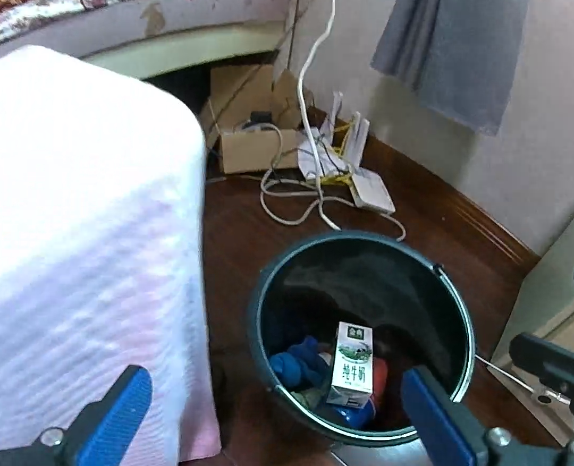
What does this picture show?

It shows a gripper's view of a dark bucket with a small carton and other items inside, next to a cloth-covered surface, with a cardboard box and cables on the floor behind.

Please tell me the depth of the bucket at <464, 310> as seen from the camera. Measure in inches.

Roughly 12.5 inches.

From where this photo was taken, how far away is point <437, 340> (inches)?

The depth is 14.1 inches.

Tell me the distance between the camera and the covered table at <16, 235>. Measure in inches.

About 3.5 inches.

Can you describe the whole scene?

A dark round bucket stands on a dark reddish-brown floor, holding a small white and green carton along with some blue and red items. To the left is something draped in a white and pale pink cloth, and behind the bucket are a cardboard box and a tangle of white cables near the wall. A grey cloth hangs at the upper right, and parts of the gripper show at the lower edges.

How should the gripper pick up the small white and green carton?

Reach down from above and grip it gently by its opposite sides so the carton isn't crushed.

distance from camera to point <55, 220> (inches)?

I'd say 3.9 inches.

